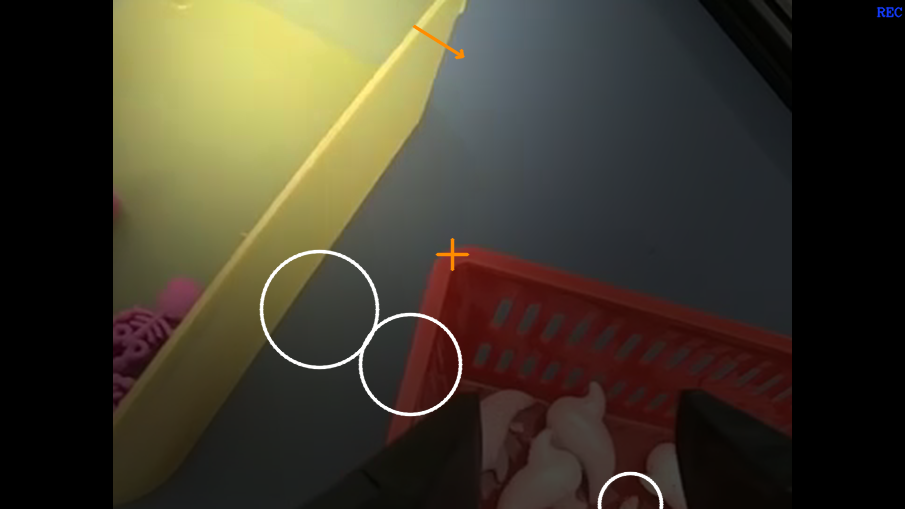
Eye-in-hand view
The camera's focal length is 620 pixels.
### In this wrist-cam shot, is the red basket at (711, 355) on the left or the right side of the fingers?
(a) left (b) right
b

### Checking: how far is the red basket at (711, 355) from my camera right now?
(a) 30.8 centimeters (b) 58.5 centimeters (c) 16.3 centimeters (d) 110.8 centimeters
c

